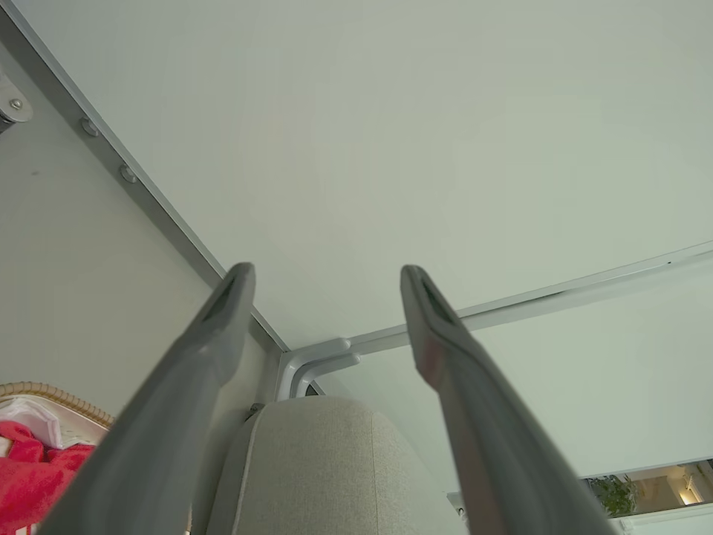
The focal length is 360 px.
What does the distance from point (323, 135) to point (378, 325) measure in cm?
48.5

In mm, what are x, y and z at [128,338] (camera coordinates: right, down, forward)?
(-413, 129, 608)

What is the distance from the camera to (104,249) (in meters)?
0.62

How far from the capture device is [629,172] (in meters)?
0.67

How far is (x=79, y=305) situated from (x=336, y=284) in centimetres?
50.5

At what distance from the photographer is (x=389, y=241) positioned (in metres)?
0.77

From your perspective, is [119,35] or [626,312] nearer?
[119,35]

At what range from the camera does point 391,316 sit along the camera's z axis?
0.90 m

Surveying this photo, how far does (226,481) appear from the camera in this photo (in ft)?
2.07

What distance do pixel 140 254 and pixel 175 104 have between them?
0.31 metres

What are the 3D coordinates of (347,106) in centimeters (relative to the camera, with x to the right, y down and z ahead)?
(-1.5, -26.7, 60.8)

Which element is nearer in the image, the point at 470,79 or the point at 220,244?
the point at 470,79

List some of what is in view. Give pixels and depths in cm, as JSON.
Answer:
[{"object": "seat", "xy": [316, 460], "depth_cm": 58.8}]

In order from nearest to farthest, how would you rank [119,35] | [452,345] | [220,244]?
[452,345], [119,35], [220,244]

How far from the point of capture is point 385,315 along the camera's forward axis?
895 mm

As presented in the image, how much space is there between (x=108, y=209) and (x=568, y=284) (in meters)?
0.98

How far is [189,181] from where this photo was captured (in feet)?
2.21

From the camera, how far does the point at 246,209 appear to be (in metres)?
0.71
